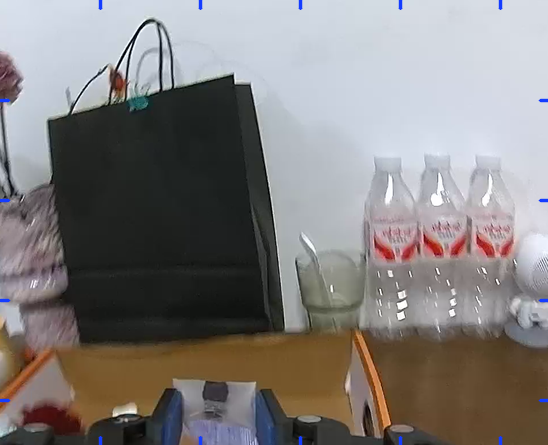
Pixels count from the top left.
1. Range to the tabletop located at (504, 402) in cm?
35.5 cm
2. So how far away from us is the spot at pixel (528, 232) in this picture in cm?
50.1 cm
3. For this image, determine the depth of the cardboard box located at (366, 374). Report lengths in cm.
32.9 cm
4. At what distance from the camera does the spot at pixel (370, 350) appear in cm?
49.4 cm
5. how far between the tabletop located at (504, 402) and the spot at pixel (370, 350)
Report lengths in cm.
18.3 cm
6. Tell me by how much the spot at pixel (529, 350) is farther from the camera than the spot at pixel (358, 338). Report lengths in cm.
6.7 cm
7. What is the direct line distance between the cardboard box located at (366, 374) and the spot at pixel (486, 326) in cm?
26.6 cm
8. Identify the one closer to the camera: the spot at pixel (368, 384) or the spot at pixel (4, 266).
The spot at pixel (368, 384)
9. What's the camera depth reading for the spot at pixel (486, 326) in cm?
49.9 cm
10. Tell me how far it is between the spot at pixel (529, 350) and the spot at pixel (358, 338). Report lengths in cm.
25.6 cm
